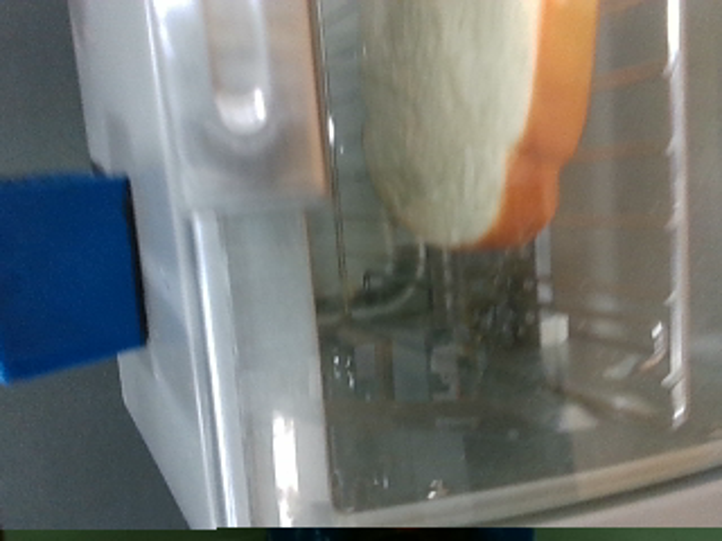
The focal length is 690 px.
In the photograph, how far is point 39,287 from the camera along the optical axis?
0.177m

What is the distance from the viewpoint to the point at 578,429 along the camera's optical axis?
19.2cm

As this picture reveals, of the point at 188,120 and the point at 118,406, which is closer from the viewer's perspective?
the point at 188,120

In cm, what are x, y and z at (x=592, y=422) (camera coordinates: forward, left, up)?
(19.5, -6.2, -4.3)

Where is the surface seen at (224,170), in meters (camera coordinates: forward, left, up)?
(0.093, 0.020, 0.013)

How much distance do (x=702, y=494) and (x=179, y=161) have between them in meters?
0.151

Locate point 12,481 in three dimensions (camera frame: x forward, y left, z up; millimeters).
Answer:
(528, 274, -162)

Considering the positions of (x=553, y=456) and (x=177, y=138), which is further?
(x=553, y=456)

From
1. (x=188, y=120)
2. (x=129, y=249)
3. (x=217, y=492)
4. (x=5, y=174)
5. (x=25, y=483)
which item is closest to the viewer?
(x=188, y=120)

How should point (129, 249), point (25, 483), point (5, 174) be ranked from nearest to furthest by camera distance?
point (129, 249), point (5, 174), point (25, 483)

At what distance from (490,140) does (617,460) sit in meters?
0.090

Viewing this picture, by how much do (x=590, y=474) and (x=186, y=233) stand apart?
11.0 centimetres

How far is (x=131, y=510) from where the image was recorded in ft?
1.930

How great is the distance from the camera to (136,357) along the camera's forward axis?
0.234 m

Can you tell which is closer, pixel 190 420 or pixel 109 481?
pixel 190 420

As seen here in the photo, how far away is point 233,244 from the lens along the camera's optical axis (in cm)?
14.2

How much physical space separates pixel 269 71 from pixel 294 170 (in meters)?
0.013

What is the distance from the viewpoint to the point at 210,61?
89 mm

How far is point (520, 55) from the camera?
176 millimetres

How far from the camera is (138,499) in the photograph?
1.925 feet

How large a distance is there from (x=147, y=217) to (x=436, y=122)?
0.302 feet

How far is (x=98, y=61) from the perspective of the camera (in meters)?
0.216
